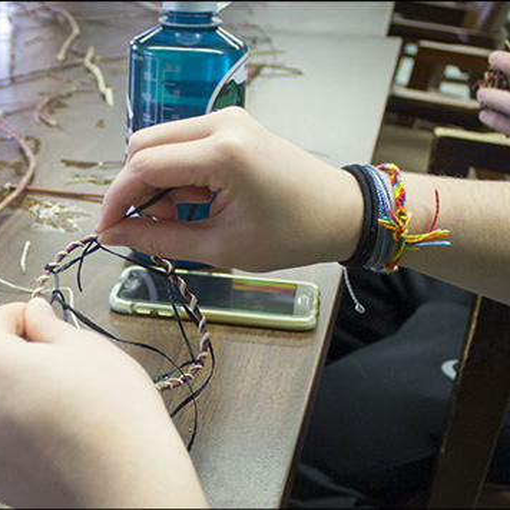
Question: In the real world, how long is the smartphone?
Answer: 0.144 meters

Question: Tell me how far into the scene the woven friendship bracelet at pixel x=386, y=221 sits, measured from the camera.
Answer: 0.705 meters

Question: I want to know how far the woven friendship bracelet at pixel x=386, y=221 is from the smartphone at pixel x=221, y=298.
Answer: 0.146 meters

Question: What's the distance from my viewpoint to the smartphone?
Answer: 0.808 meters

